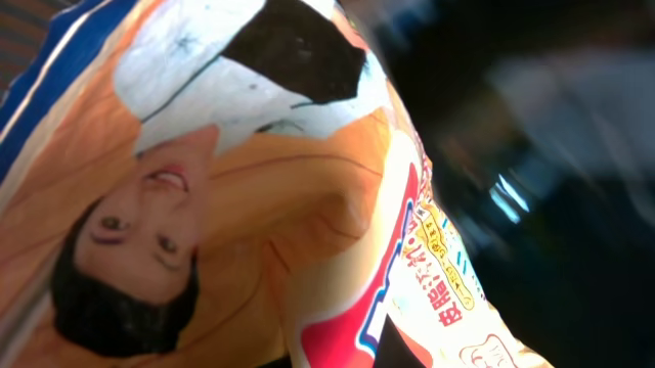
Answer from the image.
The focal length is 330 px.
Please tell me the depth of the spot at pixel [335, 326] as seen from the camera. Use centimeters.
Depth: 6.2 cm.
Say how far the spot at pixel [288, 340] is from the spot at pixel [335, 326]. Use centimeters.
About 1.0 cm, straight-line.
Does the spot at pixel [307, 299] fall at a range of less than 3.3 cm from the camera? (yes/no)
no
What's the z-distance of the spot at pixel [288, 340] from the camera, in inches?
2.5 in, roughly.
